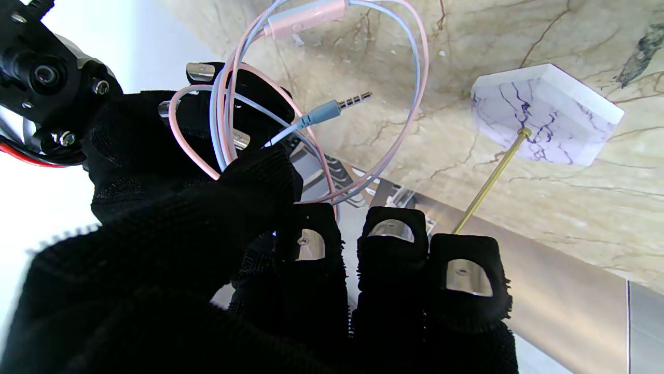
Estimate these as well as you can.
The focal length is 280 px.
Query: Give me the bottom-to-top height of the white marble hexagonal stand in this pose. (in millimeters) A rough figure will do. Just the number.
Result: 16
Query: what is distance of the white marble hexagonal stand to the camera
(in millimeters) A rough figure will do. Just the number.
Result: 177
